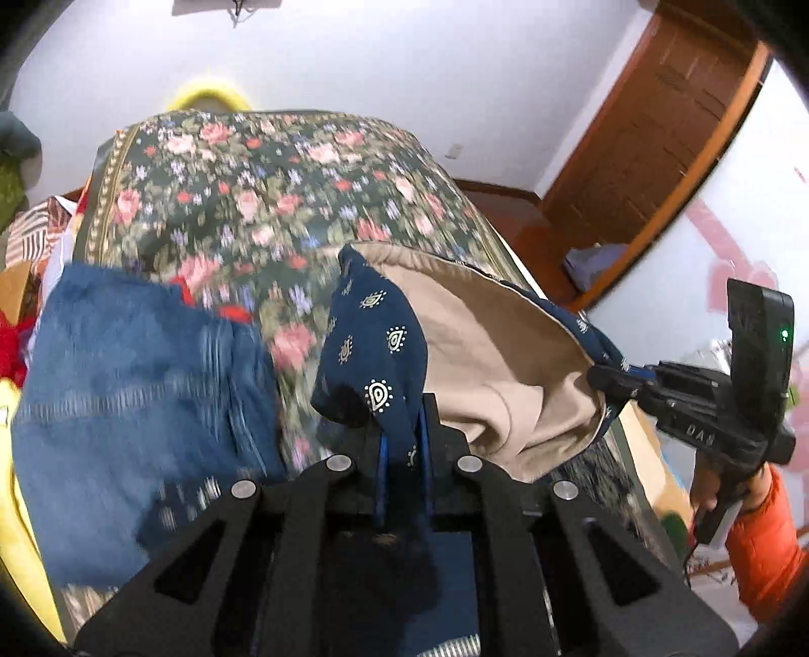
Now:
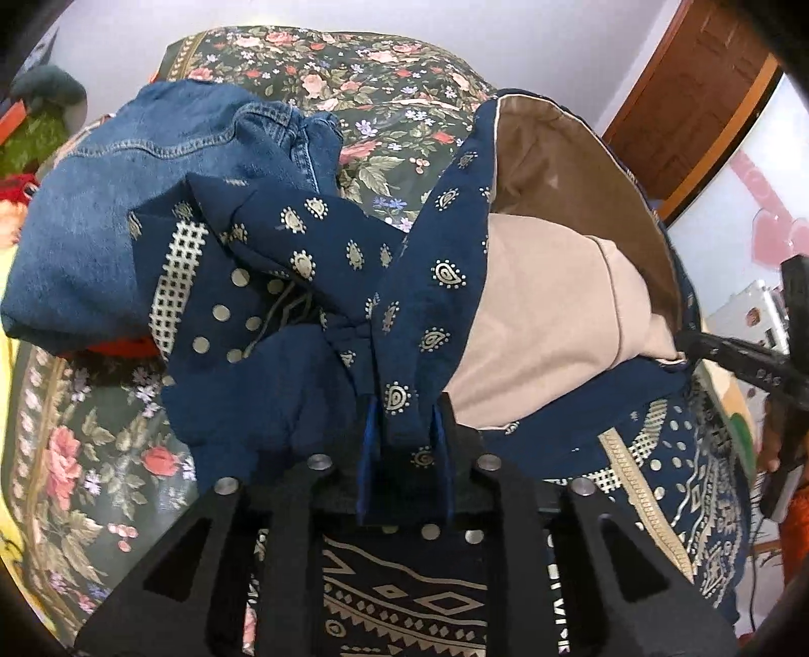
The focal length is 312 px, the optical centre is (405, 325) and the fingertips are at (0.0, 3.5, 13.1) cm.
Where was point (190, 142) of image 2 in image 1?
[131, 390]
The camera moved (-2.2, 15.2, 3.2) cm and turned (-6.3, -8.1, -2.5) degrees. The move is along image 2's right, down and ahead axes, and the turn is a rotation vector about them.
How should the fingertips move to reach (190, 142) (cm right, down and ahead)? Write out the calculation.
In image 1: (131, 390)
Lens distortion: too large to triangulate
Depth ≈ 15.2 cm
Right of the camera ≈ -15.2 cm
Down from the camera ≈ -13.0 cm
Offset = (right, down, depth) - fingertips = (-15.2, -13.0, 15.2) - (0.0, 3.5, 13.1) = (-15.2, -16.5, 2.1) cm
Between the fingers? no
